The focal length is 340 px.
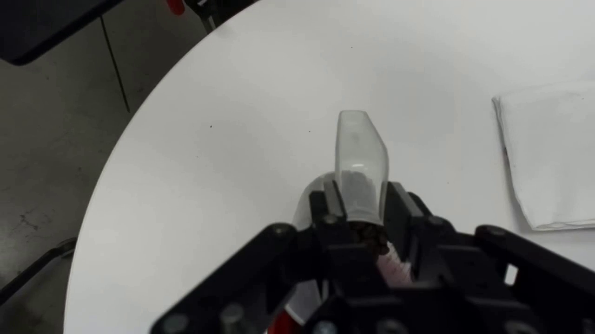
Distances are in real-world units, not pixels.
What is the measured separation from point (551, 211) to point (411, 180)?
0.162 m

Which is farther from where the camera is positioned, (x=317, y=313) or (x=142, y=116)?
(x=142, y=116)

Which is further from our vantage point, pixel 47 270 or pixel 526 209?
pixel 47 270

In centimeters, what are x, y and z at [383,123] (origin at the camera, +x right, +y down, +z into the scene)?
(10.7, -5.6, 42.5)

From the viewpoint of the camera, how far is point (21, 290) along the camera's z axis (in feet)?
3.731

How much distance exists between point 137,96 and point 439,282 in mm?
1334

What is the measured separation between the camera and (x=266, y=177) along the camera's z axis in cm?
41.2

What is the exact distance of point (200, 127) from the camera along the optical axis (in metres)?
0.416

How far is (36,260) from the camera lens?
3.780 feet

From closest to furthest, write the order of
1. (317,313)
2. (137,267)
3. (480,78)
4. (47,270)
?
(317,313) → (137,267) → (480,78) → (47,270)

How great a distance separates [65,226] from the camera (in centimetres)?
117.1

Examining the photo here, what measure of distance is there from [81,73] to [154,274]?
45.39 inches

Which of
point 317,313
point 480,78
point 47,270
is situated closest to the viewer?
point 317,313

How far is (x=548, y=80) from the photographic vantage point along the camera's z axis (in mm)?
439

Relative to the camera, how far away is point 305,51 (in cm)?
43.3

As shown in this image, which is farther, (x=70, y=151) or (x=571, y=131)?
(x=70, y=151)

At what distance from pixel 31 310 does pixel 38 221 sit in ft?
0.962

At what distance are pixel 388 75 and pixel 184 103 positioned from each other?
0.258m

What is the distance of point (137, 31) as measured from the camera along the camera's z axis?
1.272m

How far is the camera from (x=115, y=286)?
39.1cm

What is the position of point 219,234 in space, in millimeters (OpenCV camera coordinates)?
(-93, 78, 402)

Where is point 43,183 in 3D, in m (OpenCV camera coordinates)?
(-0.883, 0.056, 1.188)

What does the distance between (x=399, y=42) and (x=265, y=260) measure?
40.9 cm
